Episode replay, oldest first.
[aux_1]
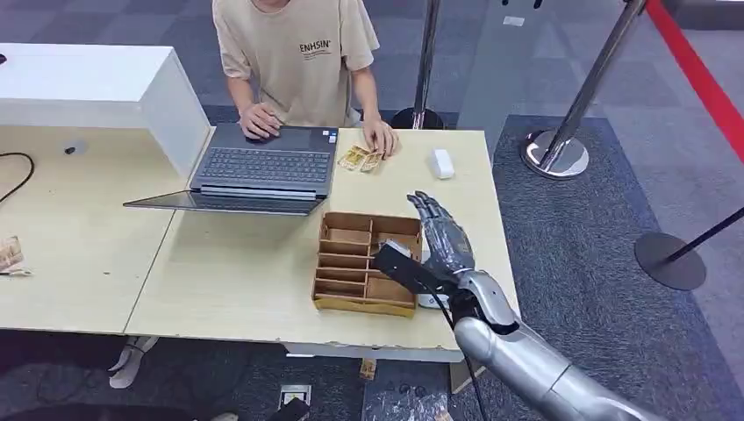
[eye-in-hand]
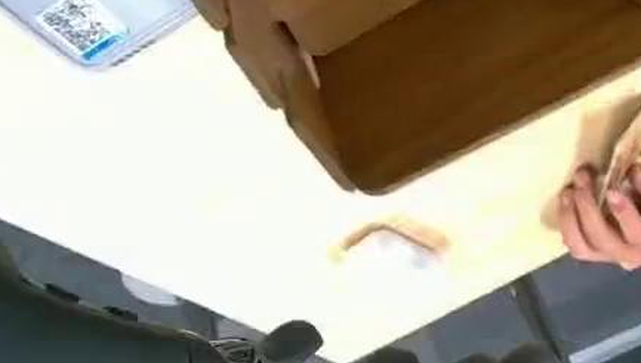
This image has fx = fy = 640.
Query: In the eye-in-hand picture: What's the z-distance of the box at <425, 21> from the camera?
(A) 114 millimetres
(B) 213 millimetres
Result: B
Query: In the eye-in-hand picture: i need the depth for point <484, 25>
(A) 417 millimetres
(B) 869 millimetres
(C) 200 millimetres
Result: C
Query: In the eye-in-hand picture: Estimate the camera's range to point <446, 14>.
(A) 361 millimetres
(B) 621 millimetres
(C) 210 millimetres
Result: C
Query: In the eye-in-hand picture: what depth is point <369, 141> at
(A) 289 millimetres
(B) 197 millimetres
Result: B
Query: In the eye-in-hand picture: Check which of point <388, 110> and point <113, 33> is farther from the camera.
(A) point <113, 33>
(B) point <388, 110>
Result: A
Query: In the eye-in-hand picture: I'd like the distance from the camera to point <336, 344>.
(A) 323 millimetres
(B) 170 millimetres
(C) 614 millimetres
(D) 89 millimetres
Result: C
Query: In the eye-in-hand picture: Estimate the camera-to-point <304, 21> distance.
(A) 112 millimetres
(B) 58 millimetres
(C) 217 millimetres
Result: C
